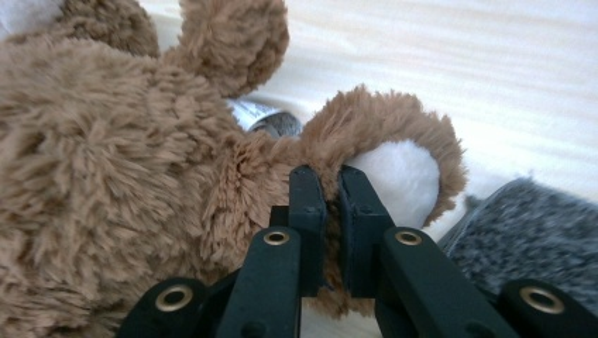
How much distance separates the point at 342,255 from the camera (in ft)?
0.283

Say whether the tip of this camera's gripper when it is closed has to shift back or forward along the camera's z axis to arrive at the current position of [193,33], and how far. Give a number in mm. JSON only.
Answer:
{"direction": "forward", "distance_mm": 31}

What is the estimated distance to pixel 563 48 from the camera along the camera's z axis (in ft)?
0.680

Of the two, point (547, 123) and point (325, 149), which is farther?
point (547, 123)

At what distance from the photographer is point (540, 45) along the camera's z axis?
21.1 centimetres

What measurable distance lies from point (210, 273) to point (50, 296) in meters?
0.044

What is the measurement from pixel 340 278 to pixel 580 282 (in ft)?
0.299

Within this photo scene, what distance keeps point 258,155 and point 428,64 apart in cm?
16.4

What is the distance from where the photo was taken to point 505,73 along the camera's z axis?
20.7 centimetres

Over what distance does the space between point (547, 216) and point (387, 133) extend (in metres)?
0.084

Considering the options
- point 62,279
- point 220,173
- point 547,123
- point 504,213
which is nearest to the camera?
point 62,279

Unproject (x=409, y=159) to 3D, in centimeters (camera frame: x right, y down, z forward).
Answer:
(4.0, -0.3, 11.1)

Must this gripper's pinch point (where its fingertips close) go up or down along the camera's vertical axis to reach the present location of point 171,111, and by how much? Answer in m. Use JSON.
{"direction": "up", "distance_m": 0.027}

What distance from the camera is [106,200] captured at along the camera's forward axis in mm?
88

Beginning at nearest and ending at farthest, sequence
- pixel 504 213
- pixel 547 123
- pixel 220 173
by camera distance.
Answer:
pixel 220 173, pixel 504 213, pixel 547 123

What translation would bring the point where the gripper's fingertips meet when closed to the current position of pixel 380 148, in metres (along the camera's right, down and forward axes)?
(0.022, -0.014, 0.002)

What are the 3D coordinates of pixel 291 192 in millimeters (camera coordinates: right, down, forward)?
(-2, 7, 88)

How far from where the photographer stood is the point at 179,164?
0.103m

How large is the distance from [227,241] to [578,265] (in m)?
0.128

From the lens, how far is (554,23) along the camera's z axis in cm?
21.6

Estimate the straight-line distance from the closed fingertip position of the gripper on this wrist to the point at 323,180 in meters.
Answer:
0.010

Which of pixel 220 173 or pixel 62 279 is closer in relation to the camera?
pixel 62 279

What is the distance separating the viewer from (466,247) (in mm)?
152

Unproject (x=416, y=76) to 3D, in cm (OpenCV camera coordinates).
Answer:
(8.4, -6.5, 21.6)

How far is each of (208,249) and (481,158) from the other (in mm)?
169

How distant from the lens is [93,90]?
0.100 m

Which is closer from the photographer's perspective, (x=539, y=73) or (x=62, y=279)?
(x=62, y=279)
